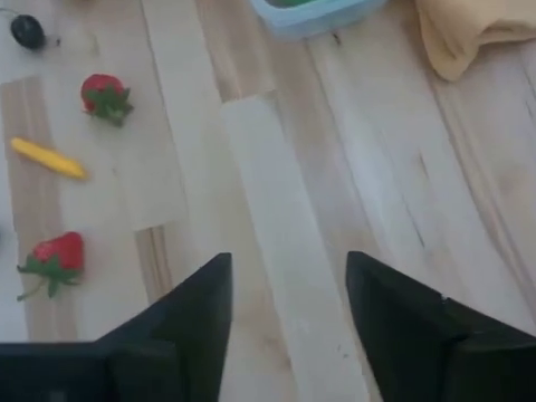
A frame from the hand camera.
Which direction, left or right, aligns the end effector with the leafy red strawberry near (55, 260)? left
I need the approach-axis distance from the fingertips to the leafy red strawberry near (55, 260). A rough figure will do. 12 centimeters
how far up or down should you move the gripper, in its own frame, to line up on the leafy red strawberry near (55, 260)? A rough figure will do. down 6 centimeters
